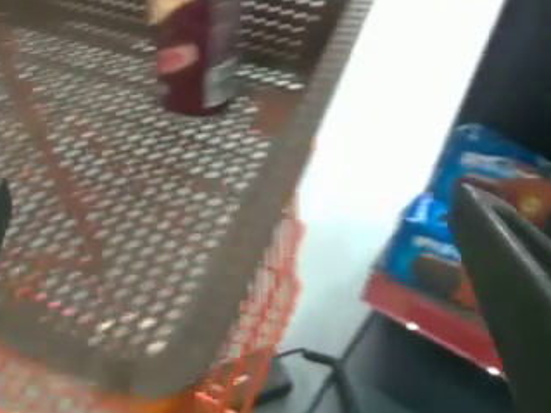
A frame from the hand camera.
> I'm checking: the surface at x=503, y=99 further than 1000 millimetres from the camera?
No
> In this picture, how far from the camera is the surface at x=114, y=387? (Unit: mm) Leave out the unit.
215
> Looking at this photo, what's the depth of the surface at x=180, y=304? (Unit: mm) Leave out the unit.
321
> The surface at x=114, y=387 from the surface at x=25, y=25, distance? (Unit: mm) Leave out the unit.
408
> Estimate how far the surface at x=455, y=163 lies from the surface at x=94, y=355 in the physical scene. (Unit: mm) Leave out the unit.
616
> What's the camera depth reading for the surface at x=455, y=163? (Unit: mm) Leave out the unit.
753
